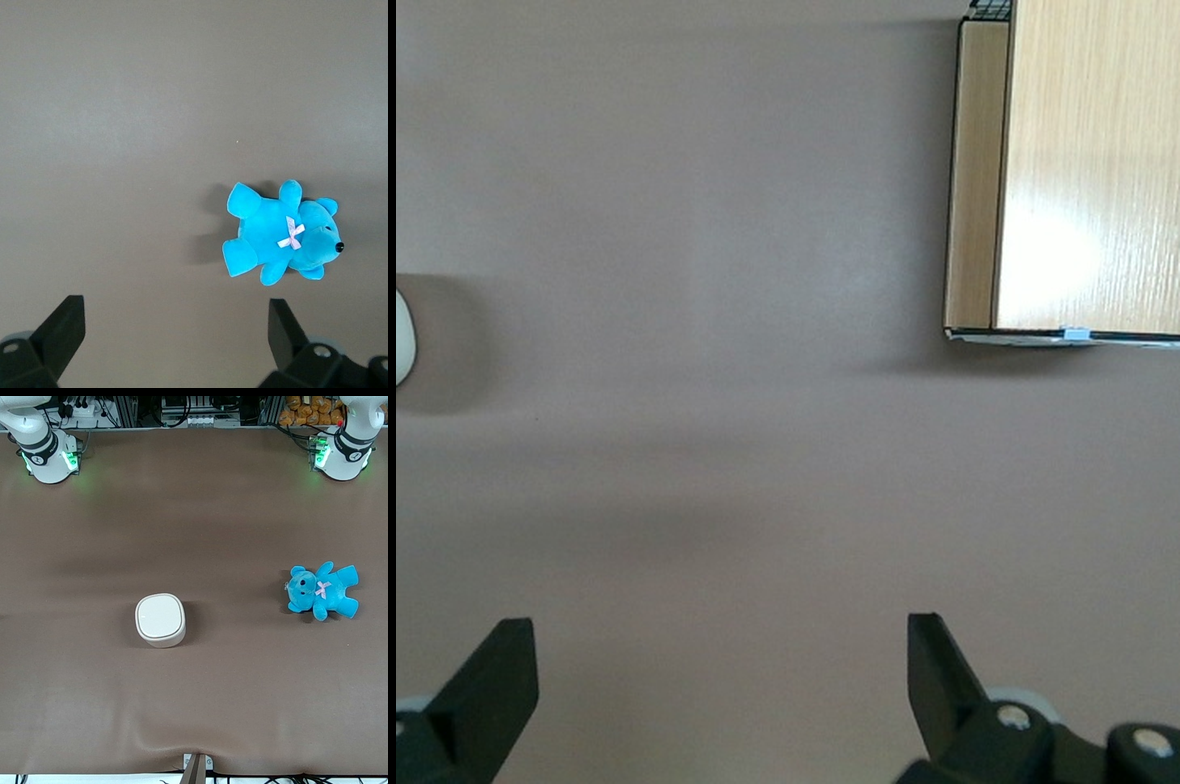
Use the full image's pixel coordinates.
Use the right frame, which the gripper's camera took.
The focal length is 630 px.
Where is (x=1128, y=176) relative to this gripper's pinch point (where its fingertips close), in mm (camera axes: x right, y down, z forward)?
(259, -208, 302)

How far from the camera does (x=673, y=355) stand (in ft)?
2.06

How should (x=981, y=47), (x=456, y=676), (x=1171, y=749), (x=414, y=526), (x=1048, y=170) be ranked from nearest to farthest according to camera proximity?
1. (x=1171, y=749)
2. (x=456, y=676)
3. (x=1048, y=170)
4. (x=981, y=47)
5. (x=414, y=526)

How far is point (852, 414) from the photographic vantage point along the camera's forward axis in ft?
2.08

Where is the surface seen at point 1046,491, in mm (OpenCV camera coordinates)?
(262, 100, 645)

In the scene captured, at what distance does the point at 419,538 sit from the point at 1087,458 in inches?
27.37

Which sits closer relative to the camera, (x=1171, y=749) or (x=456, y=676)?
(x=1171, y=749)

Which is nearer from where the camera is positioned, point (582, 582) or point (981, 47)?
point (981, 47)

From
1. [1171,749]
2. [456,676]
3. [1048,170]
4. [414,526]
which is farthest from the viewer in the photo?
[414,526]

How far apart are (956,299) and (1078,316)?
0.493ft

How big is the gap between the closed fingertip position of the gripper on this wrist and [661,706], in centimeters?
59.8

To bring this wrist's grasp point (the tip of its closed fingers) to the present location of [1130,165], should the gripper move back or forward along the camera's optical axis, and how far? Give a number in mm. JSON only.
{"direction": "forward", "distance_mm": 301}

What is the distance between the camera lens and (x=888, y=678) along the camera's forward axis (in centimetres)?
66.4

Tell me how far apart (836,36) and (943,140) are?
14.0 centimetres

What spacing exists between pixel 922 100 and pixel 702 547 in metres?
0.49

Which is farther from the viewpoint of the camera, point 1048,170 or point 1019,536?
point 1019,536

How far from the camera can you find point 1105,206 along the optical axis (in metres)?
0.46

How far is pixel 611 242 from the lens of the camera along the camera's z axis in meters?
0.61

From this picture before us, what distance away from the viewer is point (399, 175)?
0.61 metres

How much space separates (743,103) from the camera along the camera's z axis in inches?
23.70

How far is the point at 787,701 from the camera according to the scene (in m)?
0.67

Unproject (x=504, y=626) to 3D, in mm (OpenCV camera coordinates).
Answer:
(-60, 50, 131)

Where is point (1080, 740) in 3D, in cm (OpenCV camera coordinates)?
(4.5, 5.4, 9.7)

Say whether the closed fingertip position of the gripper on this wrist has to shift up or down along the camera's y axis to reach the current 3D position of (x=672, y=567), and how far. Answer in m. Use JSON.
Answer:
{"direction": "down", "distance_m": 0.129}

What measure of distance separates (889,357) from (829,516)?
174 mm

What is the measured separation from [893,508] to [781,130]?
391 millimetres

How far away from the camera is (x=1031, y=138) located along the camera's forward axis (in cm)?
45.3
